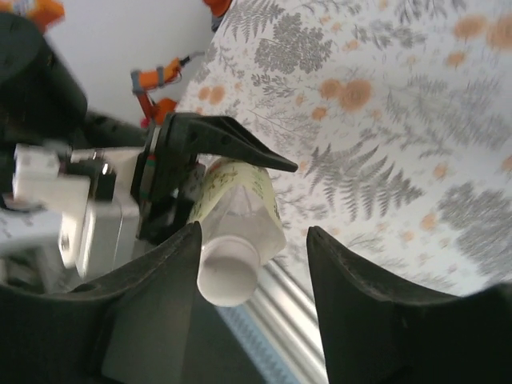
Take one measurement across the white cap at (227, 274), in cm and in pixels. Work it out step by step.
True size ≈ 3.4 cm
Endpoints: (222, 306), (234, 236)
Size in the image = √((234 − 222)² + (306 − 236)²) = 71 px
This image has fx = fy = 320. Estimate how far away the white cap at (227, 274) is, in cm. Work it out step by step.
Depth = focal length × true size / size in the image = 320 × 3.4 / 71 = 15.3 cm
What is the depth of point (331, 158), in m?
0.436
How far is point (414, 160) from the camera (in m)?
0.369
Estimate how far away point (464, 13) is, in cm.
36.4
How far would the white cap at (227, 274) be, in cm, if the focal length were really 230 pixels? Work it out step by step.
Depth = focal length × true size / size in the image = 230 × 3.4 / 71 = 11.0 cm
